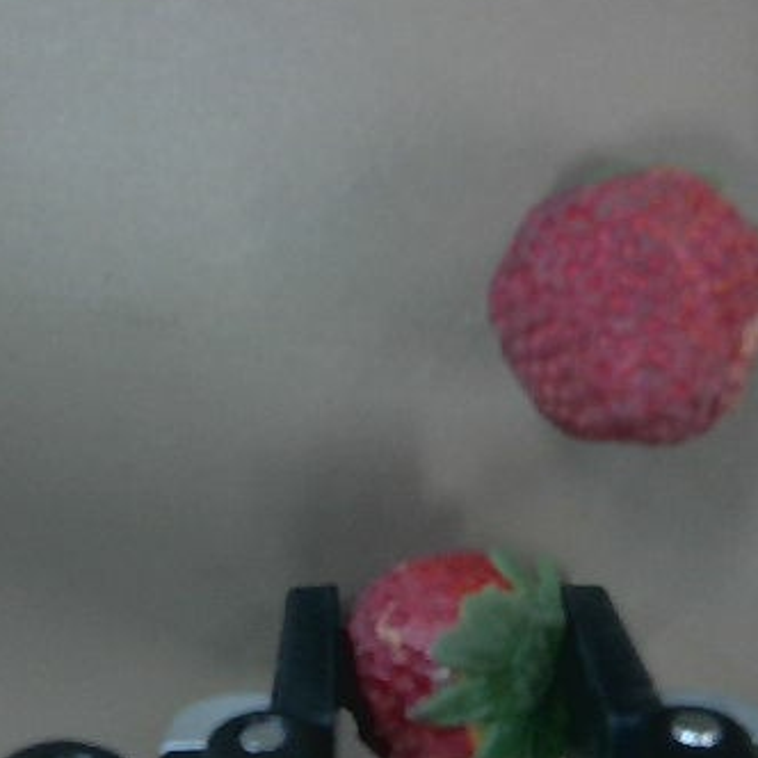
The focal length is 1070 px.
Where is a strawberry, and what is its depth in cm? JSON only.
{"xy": [633, 284], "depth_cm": 11.0}
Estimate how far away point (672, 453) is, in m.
0.147
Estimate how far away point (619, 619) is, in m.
0.142
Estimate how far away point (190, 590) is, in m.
0.157
